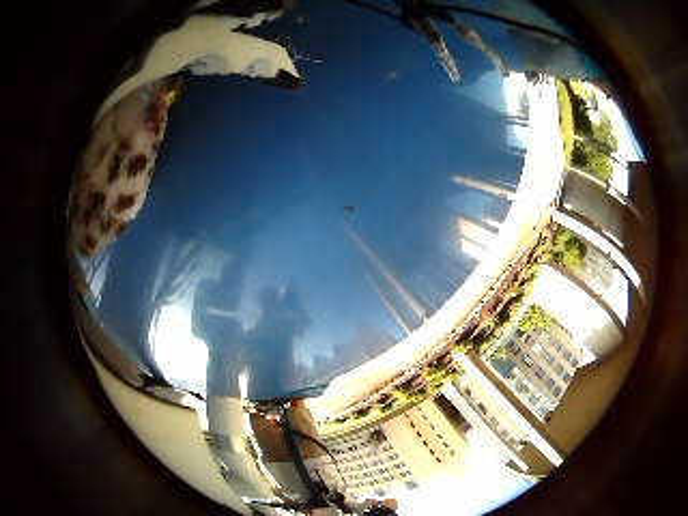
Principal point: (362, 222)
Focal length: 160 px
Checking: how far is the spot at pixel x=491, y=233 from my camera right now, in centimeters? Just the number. 22.5
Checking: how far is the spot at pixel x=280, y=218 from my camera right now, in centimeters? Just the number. 9.0
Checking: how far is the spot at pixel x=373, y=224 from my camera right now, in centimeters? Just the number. 11.9
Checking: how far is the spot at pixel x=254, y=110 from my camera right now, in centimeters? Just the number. 5.8
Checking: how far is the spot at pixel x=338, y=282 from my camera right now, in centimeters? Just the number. 13.2
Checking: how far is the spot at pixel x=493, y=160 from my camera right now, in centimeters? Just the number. 14.8
